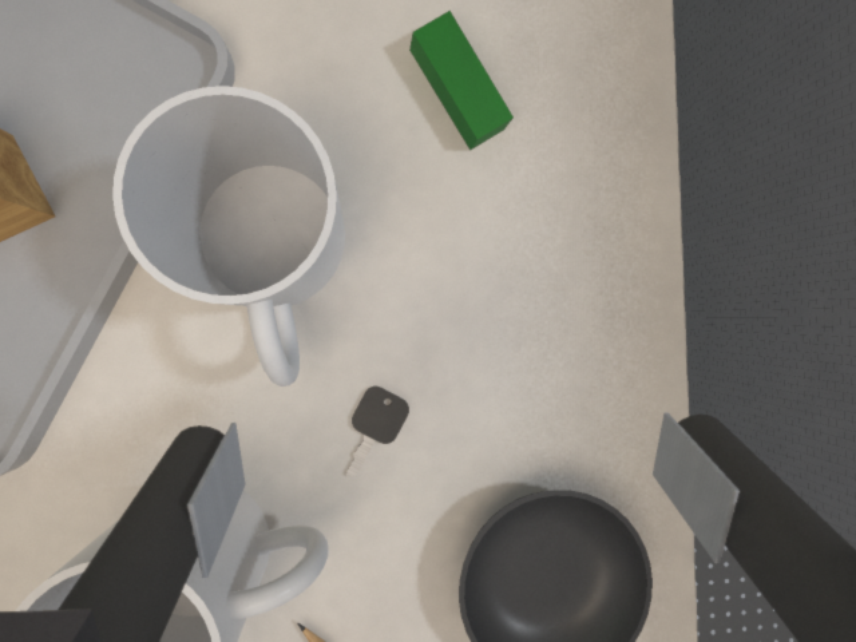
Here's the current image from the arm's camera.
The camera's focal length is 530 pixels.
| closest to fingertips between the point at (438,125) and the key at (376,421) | The key at (376,421) |
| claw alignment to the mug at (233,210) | Left by 97 millimetres; up by 18 millimetres |
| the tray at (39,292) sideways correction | Left by 194 millimetres |
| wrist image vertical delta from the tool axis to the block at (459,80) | Up by 81 millimetres |
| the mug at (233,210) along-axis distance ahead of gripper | 189 millimetres |
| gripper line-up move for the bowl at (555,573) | Right by 76 millimetres; down by 173 millimetres |
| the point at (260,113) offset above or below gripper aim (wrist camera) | Up by 66 millimetres |
